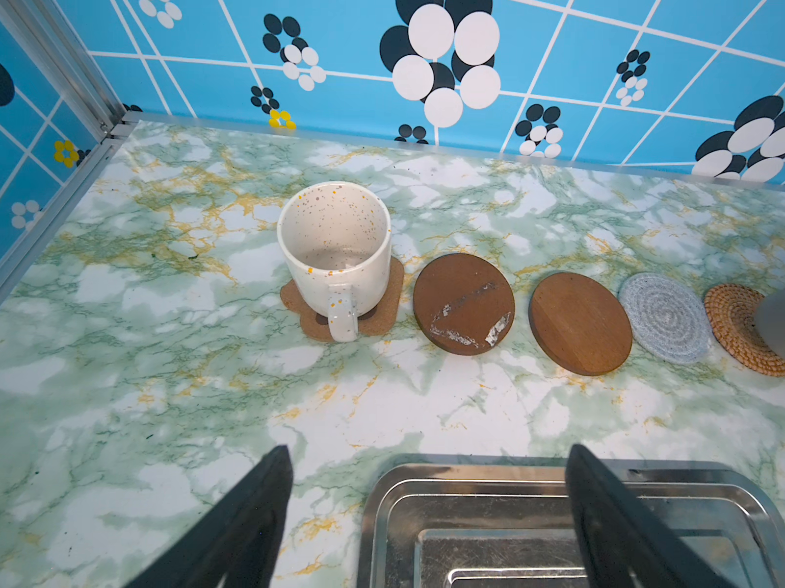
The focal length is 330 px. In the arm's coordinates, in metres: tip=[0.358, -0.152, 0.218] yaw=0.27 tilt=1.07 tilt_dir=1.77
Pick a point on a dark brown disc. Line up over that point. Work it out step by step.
Dark brown disc: pixel (463, 301)
Where the gripper would land: (391, 495)
Gap right in the picture ≈ 0.068 m
Gap up in the picture ≈ 0.163 m
Picture right, in the arm's axes = (cos(yaw), sin(yaw)) = (cos(0.27), sin(0.27)) = (0.964, 0.267)
Picture up, in the arm's axes = (-sin(yaw), cos(yaw)) = (-0.267, 0.964)
Move = gap right × picture right + gap up × picture up = 0.068 × (0.964, 0.267) + 0.163 × (-0.267, 0.964) = (0.022, 0.175) m
New position = tip + move = (0.358, -0.152) + (0.022, 0.175) = (0.380, 0.023) m
Length of the move = √(0.022² + 0.175²) = 0.176 m
Lined up already (within 0.02 m)? 0.176 ≥ 0.02, so no
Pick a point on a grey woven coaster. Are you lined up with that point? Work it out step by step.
Grey woven coaster: pixel (663, 305)
Where the gripper would land: (391, 495)
Gap right in the picture ≈ 0.302 m
Gap up in the picture ≈ 0.173 m
Picture right, in the arm's axes = (cos(yaw), sin(yaw)) = (cos(0.27), sin(0.27)) = (0.964, 0.267)
Picture up, in the arm's axes = (-sin(yaw), cos(yaw)) = (-0.267, 0.964)
Move = gap right × picture right + gap up × picture up = 0.302 × (0.964, 0.267) + 0.173 × (-0.267, 0.964) = (0.245, 0.247) m
New position = tip + move = (0.358, -0.152) + (0.245, 0.247) = (0.603, 0.095) m
Length of the move = √(0.245² + 0.247²) = 0.348 m
Lined up (within 0.02 m)? 0.348 ≥ 0.02, so no
